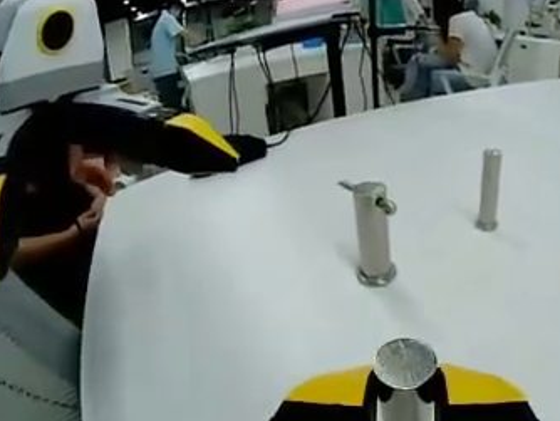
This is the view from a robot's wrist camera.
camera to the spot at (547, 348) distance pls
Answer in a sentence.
The spot at (547, 348) appears at a camera distance of 0.135 metres.
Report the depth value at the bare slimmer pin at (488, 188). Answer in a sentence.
The distance between the lens and the bare slimmer pin at (488, 188) is 0.220 metres.
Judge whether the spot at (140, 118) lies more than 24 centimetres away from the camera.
Nope.
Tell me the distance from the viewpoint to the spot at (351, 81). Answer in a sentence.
From the viewpoint of this photo, the spot at (351, 81) is 1.928 metres away.
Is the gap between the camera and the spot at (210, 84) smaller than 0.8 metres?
Nope.
